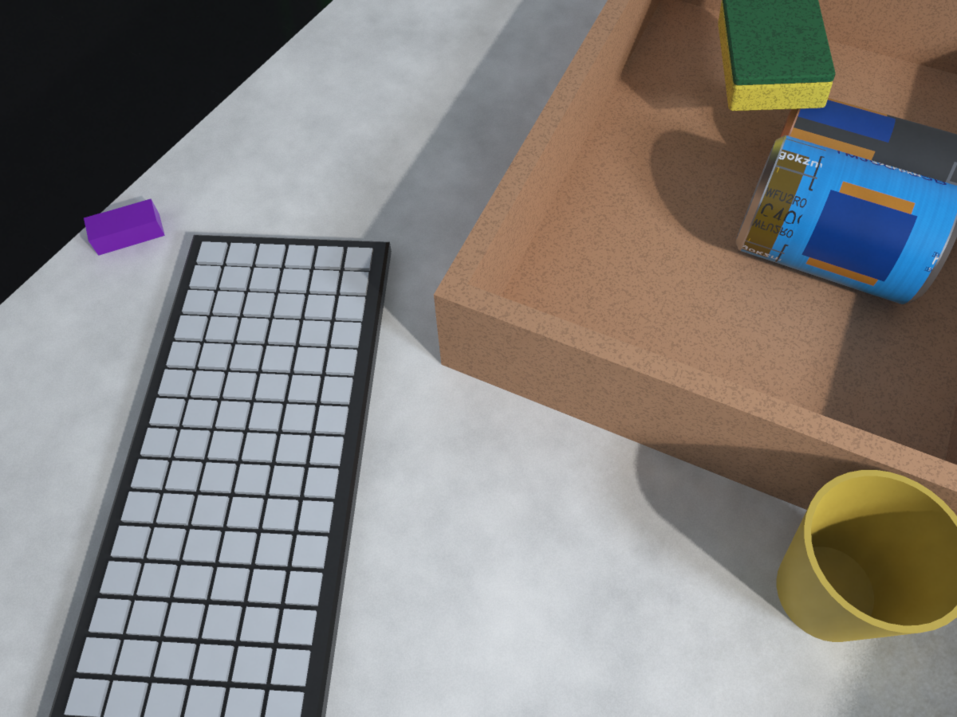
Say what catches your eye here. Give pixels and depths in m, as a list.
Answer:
- keyboard (237,490): 0.434 m
- can (850,220): 0.457 m

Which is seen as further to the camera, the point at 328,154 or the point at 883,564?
the point at 328,154

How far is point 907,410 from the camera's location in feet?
1.533

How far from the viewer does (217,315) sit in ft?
1.622

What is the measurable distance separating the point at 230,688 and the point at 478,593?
129 mm

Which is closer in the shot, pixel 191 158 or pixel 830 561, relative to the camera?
pixel 830 561

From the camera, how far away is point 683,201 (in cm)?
54.9

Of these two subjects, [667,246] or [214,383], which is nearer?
[214,383]

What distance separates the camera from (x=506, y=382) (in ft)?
1.548

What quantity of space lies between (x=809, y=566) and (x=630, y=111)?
36.5cm

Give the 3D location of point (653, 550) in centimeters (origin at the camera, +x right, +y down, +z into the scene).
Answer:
(9.4, 10.3, 43.1)

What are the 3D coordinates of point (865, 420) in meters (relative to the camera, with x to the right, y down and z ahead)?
(0.224, 0.036, 0.465)

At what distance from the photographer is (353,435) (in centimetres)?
45.2

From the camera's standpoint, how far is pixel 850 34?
61.8 cm

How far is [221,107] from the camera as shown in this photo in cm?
60.6

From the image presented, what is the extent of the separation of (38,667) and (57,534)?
0.069 metres

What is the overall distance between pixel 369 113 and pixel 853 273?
35.4cm

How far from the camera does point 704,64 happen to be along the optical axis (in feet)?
2.026
